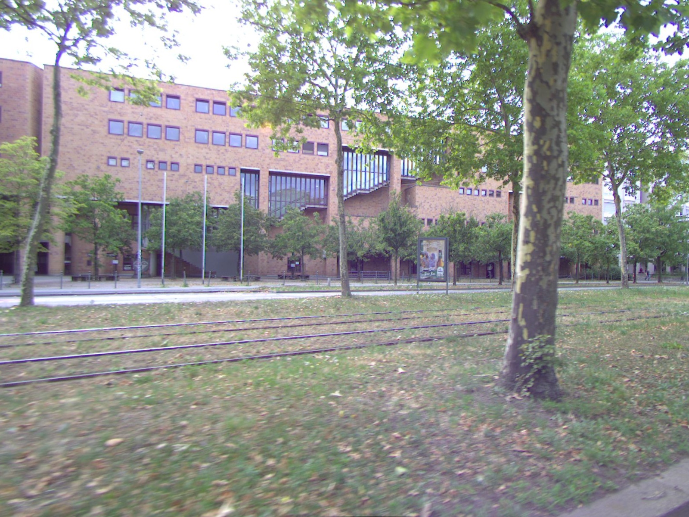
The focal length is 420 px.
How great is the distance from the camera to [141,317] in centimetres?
1085

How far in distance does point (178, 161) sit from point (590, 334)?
1885 inches

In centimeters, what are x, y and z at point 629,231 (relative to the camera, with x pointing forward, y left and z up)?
(4612, -3239, 300)

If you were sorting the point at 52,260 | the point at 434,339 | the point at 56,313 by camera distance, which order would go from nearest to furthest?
the point at 434,339
the point at 56,313
the point at 52,260

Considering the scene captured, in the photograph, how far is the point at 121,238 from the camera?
41356 millimetres

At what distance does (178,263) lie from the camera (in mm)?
51432

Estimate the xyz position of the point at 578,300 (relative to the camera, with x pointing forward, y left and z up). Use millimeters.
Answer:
(15875, -9094, -1580)

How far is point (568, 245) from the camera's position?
40.1 metres

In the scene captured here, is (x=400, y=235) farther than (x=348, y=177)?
No

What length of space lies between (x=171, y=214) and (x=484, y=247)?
27.2 metres

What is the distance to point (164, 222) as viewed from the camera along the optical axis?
36.5 meters

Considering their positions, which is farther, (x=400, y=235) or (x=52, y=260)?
(x=52, y=260)

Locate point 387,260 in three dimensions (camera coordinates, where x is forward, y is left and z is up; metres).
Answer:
(49.24, -5.03, -0.15)

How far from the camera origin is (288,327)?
949 cm

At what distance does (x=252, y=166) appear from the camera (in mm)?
50353

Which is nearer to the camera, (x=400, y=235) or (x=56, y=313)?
(x=56, y=313)

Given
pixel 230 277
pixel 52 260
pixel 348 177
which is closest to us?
pixel 230 277

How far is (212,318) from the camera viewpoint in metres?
10.7

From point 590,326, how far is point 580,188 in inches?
2517

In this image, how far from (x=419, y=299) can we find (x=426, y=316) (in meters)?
4.73

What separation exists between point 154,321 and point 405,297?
8.94m

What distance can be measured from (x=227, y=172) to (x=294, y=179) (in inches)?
312

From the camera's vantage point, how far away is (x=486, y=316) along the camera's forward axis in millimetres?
10951
